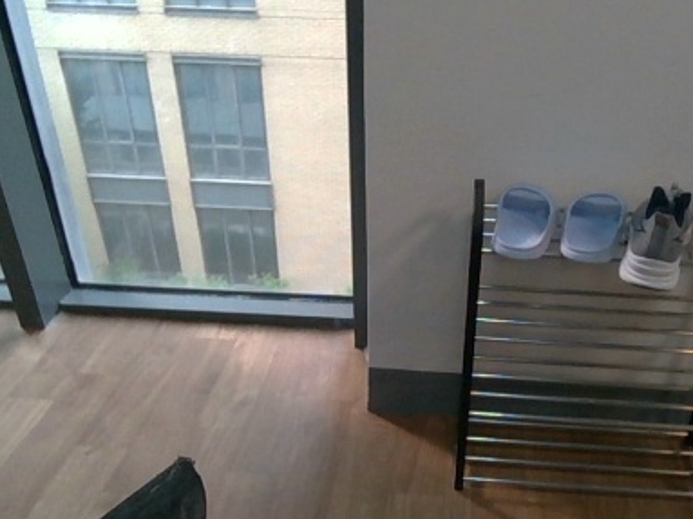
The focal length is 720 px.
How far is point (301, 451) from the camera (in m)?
1.32
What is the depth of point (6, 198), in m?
1.64
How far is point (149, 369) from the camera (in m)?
1.56
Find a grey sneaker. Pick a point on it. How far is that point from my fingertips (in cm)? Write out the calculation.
Where the fingertips would meet: at (489, 485), depth ≈ 10.2 cm
Grey sneaker: at (657, 234), depth ≈ 105.6 cm
Forward = object depth − fingertip depth = 105.6 − 10.2 = 95.4 cm
Right of the fingertips ≈ 33.0 cm
Down from the fingertips ≈ -16.7 cm
Distance = √(forward² + right² + down²) = √(95.4² + 33.0² + (-16.7)²) = 102.3 cm
